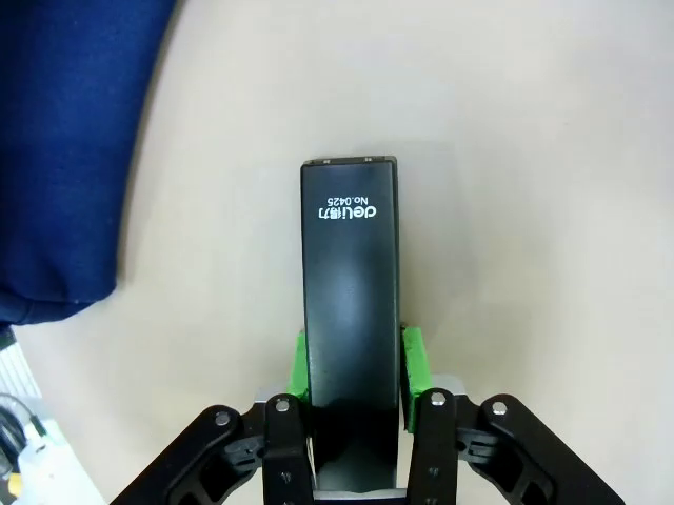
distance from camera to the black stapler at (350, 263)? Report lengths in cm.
Roughly 10.8 cm.
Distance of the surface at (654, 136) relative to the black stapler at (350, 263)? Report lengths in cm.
About 14.5 cm, straight-line.
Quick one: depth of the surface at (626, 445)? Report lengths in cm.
15.6 cm.
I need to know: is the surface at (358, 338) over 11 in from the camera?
no
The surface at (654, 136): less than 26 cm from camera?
yes
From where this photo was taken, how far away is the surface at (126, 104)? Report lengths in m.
Looks like 0.128 m.
